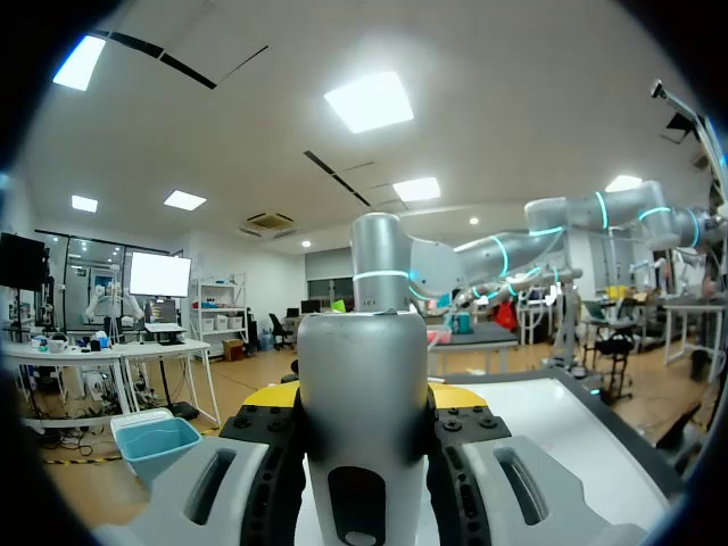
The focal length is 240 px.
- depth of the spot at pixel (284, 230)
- approximately 457.4cm
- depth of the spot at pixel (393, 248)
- approximately 40.5cm
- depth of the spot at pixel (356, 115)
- approximately 168.7cm
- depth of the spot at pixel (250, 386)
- approximately 259.8cm
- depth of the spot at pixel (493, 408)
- approximately 48.2cm
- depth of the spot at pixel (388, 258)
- approximately 40.1cm
